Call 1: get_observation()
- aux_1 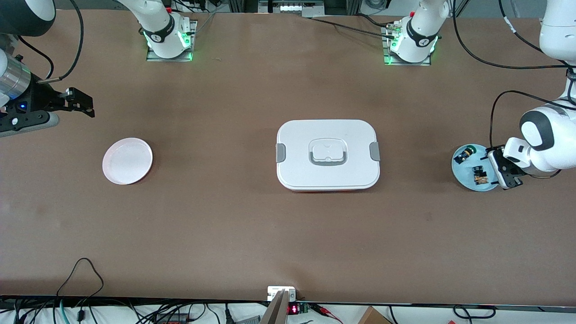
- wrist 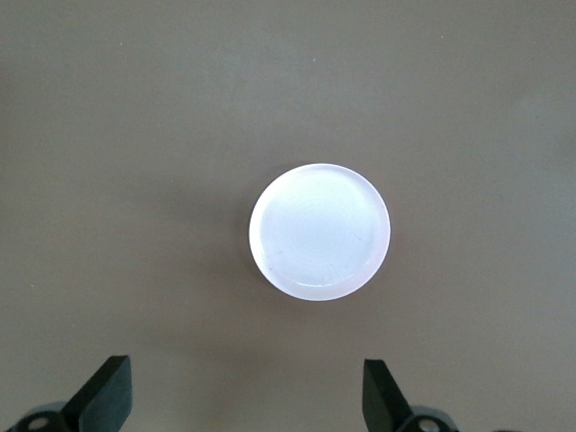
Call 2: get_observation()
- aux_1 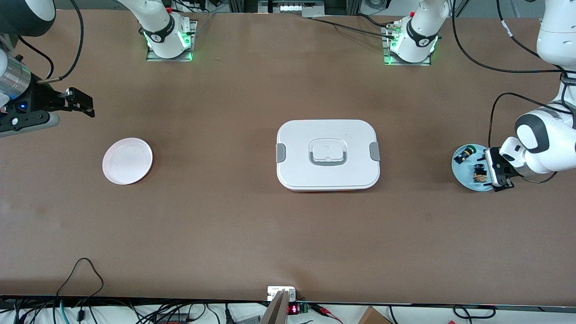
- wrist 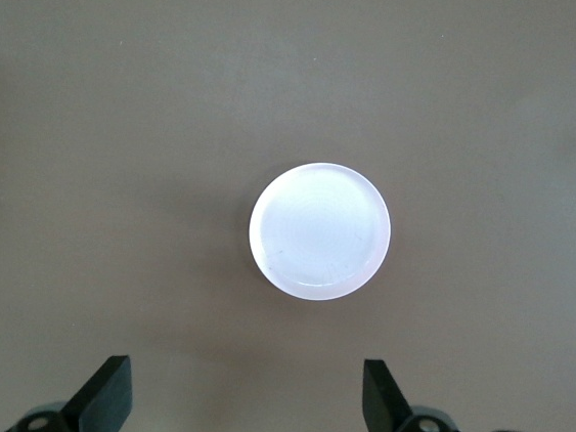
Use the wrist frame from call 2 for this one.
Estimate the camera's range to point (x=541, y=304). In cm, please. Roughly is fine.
Somewhere near 57 centimeters.

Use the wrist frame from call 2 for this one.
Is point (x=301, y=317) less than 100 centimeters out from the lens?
yes

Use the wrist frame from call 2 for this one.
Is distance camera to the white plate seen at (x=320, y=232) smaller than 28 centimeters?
no

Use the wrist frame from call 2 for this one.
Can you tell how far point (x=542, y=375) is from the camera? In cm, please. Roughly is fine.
Point (x=542, y=375) sits about 58 centimeters away.

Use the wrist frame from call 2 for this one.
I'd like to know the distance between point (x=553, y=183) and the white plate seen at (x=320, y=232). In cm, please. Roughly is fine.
Straight line: 32 centimeters.

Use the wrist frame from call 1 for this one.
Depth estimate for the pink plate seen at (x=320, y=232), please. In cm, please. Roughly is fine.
The camera is 54 centimeters from the pink plate seen at (x=320, y=232).

